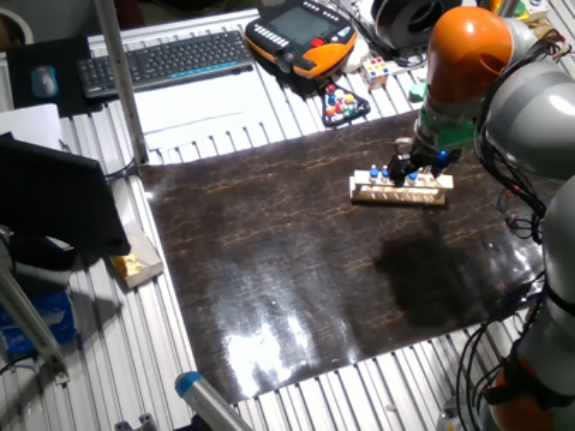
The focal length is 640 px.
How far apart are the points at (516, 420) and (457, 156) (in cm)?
55.4
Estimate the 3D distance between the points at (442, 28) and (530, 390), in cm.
55.2
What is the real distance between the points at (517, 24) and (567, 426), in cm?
61.8
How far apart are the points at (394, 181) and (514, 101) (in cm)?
46.6
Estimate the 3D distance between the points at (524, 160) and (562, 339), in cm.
24.8
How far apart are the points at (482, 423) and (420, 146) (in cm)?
50.9
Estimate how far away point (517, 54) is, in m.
0.993
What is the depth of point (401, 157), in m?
1.233
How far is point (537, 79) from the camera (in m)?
0.854
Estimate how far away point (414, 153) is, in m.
1.228
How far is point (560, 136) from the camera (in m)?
0.819
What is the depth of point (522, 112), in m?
0.844
